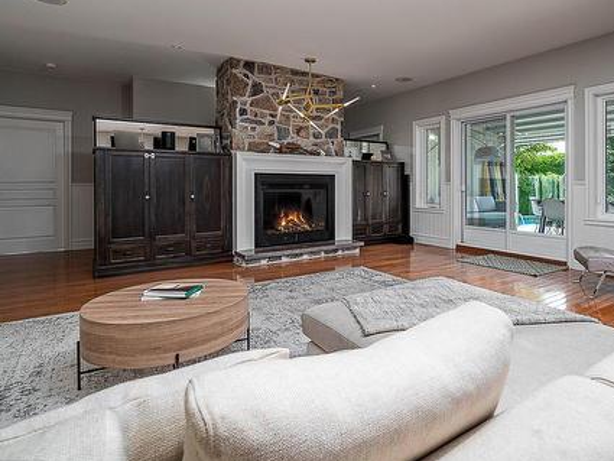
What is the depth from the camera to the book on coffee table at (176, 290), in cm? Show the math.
Edges: (143, 291), (202, 291)
True span parallel to the image plane ≈ 35.3 cm
Apparent span = 202 - 143 = 59 px
Focal length ≈ 390 px
Depth = focal length × true span / apparent span = 390 × 35.3 / 59 = 233.3 cm
